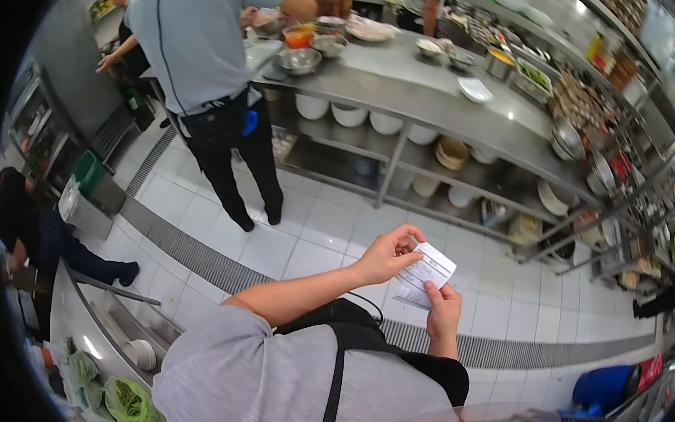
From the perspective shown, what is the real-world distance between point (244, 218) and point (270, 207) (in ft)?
0.668

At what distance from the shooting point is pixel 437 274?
35.6cm

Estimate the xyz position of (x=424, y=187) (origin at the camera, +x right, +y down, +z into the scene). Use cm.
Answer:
(51.4, -13.6, 135.7)

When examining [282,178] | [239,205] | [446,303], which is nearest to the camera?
[446,303]

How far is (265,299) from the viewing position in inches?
12.71

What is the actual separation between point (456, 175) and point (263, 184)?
41.08 inches

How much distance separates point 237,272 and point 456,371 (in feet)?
4.803

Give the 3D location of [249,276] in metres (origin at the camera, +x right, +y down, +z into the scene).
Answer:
(-0.569, 0.418, 1.436)

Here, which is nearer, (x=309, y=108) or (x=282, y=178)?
(x=309, y=108)

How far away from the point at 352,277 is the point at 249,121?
2.174ft

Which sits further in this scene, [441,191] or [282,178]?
[282,178]

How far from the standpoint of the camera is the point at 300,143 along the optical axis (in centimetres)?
187.8

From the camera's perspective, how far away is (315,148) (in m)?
1.770

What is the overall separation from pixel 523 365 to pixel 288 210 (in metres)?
2.048

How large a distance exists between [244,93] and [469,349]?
5.960ft

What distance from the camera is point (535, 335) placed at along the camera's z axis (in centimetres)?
116.2

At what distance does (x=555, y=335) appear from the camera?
3.698 ft

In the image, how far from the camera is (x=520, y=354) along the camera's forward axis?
3.634ft

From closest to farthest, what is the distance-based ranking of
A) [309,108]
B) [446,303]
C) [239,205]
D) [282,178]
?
[446,303] → [309,108] → [239,205] → [282,178]

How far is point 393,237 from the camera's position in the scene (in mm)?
346

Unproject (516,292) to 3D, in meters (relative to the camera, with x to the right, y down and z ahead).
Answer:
(1.276, 0.618, 1.315)

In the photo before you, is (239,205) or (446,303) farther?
(239,205)

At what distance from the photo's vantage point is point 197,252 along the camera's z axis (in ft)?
4.720
